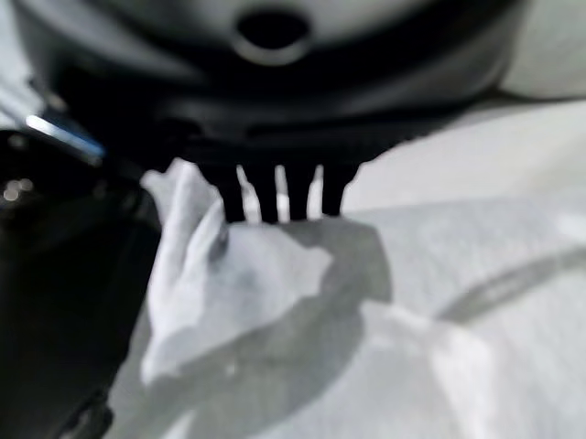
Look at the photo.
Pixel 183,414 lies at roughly 9.7 cm from the camera.
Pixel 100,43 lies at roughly 4.7 cm from the camera.
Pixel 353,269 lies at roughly 11.2 cm from the camera.
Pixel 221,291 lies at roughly 11.7 cm from the camera.
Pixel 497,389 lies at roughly 8.8 cm from the camera.
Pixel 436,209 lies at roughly 12.2 cm from the camera.
